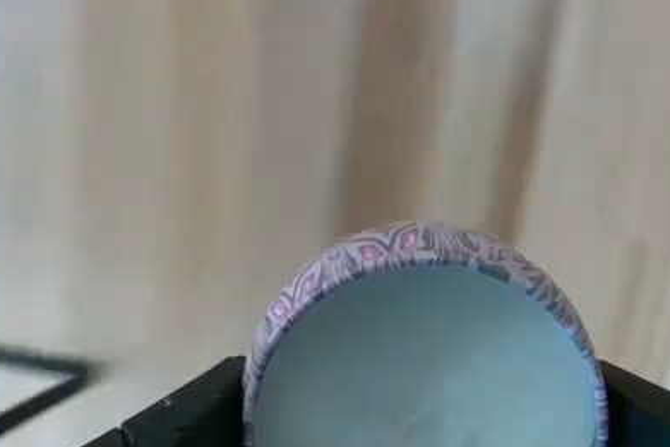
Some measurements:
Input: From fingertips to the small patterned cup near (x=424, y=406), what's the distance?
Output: 1.5 centimetres
